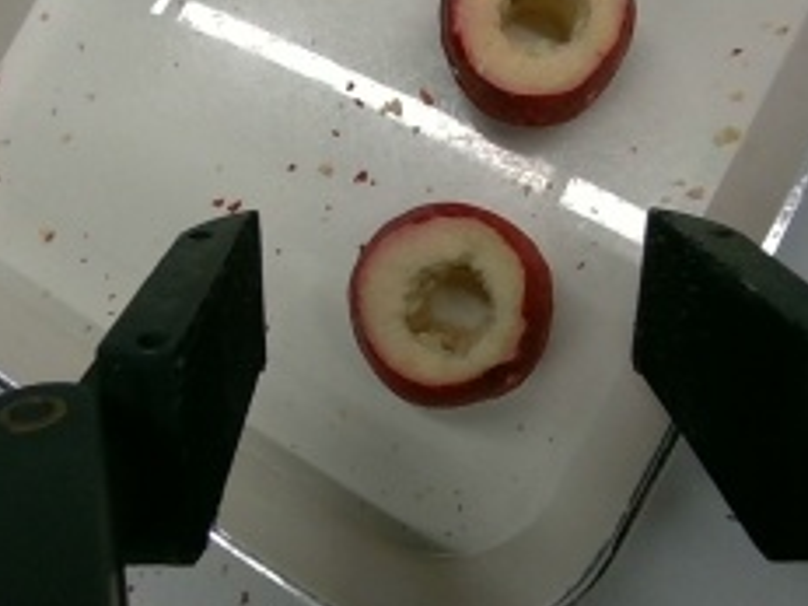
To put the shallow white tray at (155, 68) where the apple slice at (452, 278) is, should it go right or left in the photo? right
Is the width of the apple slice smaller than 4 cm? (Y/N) Y
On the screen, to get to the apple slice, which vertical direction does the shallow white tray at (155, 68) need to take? down
